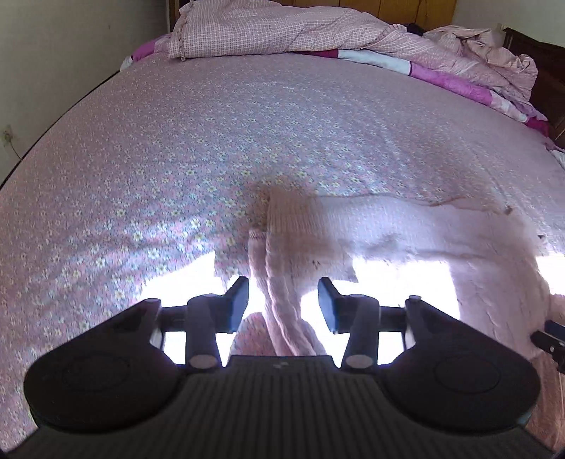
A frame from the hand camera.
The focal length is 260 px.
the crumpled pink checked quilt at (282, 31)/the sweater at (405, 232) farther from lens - the crumpled pink checked quilt
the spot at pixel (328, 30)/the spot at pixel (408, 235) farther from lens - the spot at pixel (328, 30)
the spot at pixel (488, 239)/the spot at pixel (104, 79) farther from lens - the spot at pixel (104, 79)
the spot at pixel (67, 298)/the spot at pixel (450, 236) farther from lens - the spot at pixel (450, 236)
